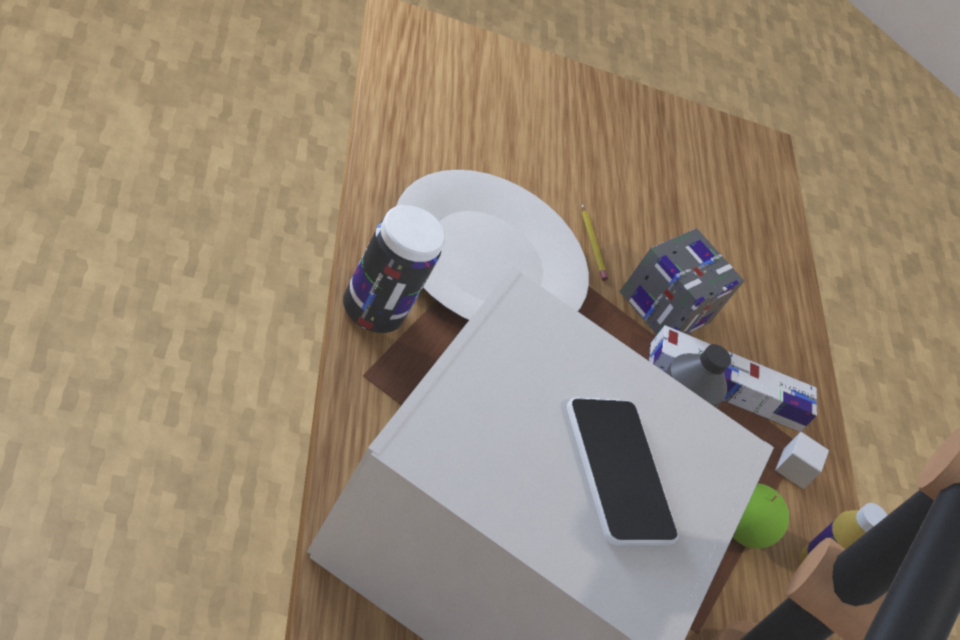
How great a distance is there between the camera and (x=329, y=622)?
1.256 metres

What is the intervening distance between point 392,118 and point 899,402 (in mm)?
1927

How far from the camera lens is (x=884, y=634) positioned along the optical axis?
0.978 metres

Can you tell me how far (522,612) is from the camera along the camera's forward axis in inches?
46.96

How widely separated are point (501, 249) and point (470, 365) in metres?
0.391

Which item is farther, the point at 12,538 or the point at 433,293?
the point at 12,538

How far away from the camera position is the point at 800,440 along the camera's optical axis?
5.185 feet

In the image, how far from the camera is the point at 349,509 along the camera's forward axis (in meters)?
1.219

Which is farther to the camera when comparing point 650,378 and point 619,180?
point 619,180

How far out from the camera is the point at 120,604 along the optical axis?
2207mm

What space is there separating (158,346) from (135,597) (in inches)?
19.93

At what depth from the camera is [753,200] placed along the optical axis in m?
1.897

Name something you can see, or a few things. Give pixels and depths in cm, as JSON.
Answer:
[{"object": "plate", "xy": [495, 239], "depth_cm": 164.3}, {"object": "cube", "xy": [802, 460], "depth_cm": 156.4}]

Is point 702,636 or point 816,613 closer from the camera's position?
point 816,613

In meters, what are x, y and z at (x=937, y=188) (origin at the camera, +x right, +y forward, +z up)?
(1.269, 3.884, 0.365)

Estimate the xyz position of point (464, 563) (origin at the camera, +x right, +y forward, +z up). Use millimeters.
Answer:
(-13, 1190, -207)

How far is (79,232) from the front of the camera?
103.69 inches

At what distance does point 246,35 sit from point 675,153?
155.4 cm
